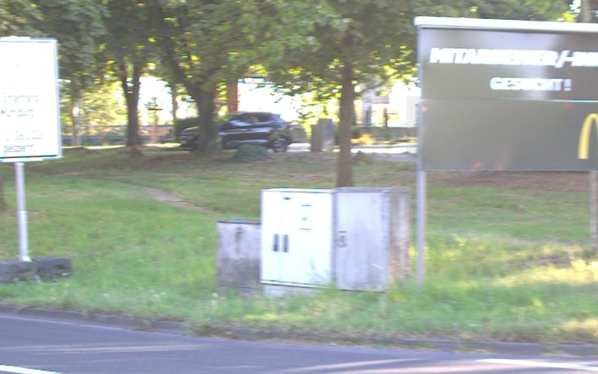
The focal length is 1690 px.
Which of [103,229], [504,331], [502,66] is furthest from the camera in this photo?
[103,229]

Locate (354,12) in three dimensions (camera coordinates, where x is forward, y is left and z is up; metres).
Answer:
(33.27, -1.08, 3.41)

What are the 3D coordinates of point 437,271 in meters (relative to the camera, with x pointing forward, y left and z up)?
(20.38, -1.67, -1.01)

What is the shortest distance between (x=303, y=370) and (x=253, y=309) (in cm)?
359

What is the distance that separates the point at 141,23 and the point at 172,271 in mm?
31607

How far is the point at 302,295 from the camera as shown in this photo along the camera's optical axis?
19029 mm

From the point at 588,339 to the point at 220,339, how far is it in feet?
13.0

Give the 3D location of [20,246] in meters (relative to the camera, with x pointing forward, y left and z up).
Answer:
(26.57, 4.39, -0.93)

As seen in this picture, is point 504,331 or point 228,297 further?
point 228,297

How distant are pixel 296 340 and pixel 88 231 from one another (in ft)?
37.0

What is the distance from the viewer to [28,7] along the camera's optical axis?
1737 inches

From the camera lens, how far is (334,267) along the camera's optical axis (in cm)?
1874

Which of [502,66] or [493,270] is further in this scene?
[493,270]

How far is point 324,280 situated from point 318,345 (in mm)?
2412

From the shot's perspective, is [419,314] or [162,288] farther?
[162,288]

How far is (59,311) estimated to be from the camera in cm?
1957

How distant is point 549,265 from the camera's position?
2001 centimetres

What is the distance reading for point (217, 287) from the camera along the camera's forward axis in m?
20.3

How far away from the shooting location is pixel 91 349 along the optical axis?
52.9 ft

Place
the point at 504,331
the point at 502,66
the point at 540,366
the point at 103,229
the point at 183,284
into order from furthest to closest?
the point at 103,229 > the point at 183,284 > the point at 502,66 > the point at 504,331 > the point at 540,366

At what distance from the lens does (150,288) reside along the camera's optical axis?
66.7 feet

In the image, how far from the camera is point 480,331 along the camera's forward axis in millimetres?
15752

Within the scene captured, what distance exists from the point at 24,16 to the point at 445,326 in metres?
29.1
